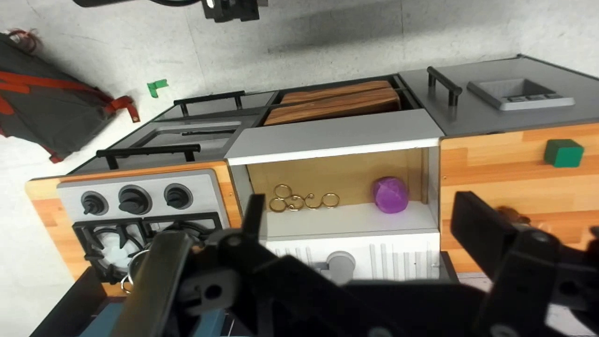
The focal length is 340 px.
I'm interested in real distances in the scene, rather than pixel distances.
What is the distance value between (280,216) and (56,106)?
85.5cm

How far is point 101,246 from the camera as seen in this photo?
641 millimetres

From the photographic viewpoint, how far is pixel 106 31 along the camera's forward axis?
108.3 centimetres

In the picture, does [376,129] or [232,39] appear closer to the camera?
[376,129]

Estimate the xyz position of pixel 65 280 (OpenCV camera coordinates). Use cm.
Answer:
(-109.0, 51.4, 159.7)

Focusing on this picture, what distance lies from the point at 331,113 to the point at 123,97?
2.536ft

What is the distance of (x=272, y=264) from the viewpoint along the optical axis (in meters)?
0.095

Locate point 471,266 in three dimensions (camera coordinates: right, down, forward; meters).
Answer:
(0.287, 0.162, 0.573)

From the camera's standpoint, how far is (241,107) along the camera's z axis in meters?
0.951

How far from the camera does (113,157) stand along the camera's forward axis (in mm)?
680

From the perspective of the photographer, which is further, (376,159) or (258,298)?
(376,159)

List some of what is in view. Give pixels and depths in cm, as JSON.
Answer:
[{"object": "toy", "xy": [391, 194], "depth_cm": 61.7}, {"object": "sink", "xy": [340, 224], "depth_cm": 62.7}, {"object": "counter", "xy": [486, 164], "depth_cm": 50.1}]

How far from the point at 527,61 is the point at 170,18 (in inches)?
39.71

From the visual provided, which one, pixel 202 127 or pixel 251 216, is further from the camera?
pixel 202 127

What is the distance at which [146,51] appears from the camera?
109.7cm

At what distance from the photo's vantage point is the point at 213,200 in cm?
59.3

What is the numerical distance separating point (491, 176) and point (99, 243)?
0.679 metres

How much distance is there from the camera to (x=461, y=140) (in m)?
0.495
